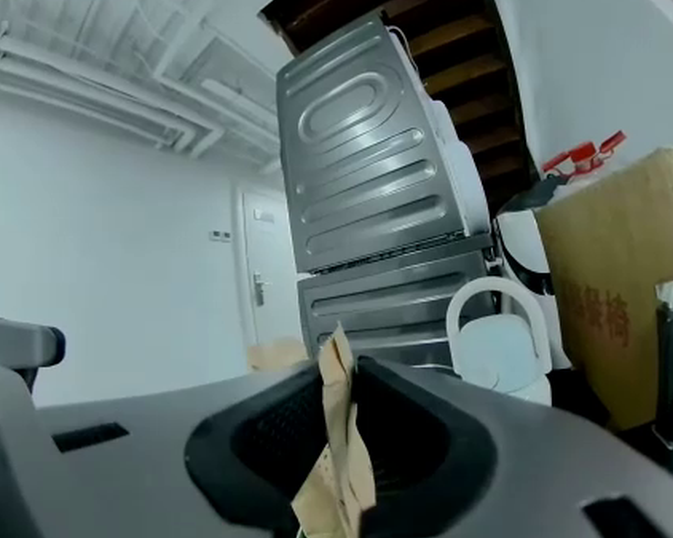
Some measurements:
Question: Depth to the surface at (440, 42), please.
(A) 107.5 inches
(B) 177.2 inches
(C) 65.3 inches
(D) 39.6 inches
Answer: (D) 39.6 inches

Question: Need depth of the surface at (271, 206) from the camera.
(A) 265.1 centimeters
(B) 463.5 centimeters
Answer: (A) 265.1 centimeters

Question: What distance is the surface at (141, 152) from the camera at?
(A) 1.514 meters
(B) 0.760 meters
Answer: (A) 1.514 meters

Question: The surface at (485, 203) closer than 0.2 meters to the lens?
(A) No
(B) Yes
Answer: (A) No

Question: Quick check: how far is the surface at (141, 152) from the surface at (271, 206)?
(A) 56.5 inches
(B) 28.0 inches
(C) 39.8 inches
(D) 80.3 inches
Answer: (A) 56.5 inches

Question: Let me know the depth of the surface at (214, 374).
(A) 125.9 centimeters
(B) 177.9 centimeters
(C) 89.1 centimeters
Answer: (B) 177.9 centimeters

